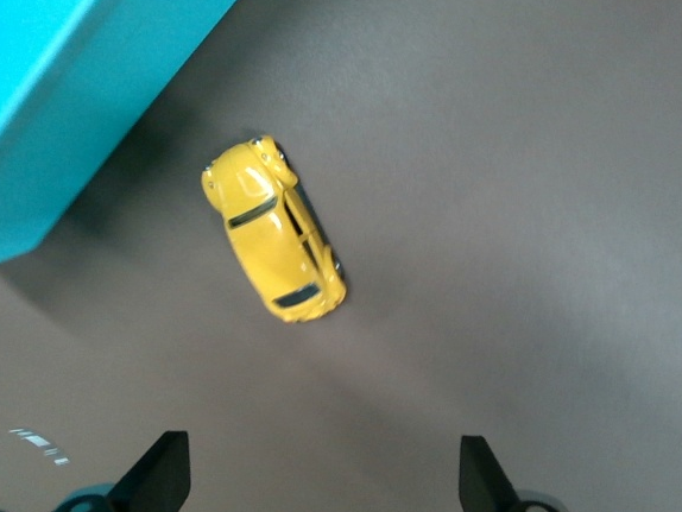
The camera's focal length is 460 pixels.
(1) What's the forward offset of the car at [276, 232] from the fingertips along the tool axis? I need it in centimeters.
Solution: 8.4 centimeters forward.
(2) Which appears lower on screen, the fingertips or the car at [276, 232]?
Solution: The fingertips.
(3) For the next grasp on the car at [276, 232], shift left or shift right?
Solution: left
